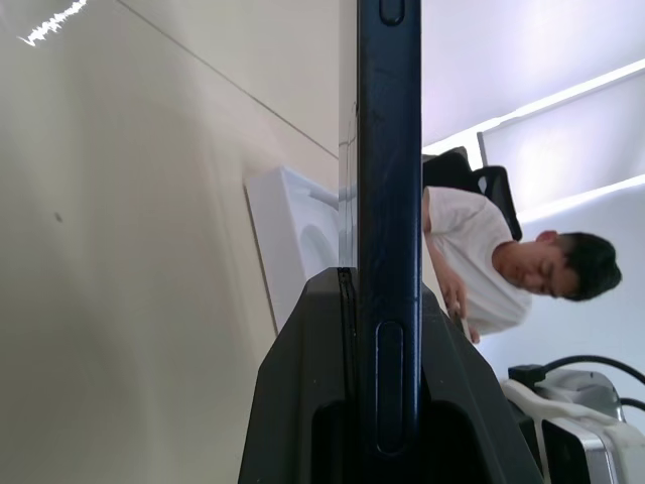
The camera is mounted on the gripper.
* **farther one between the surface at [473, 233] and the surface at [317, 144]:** the surface at [473, 233]
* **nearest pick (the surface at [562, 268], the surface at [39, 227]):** the surface at [39, 227]
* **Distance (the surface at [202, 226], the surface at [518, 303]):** 1.013 meters
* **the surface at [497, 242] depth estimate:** 1.006 meters
